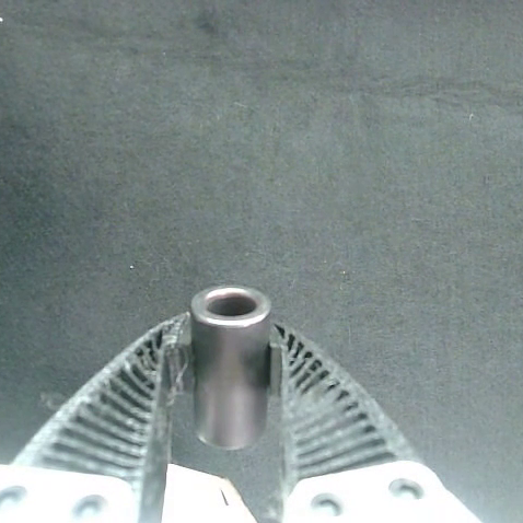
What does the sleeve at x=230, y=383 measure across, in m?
roughly 0.019 m
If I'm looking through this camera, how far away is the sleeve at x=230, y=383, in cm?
roughly 12.1 cm
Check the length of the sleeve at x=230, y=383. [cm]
roughly 4.3 cm
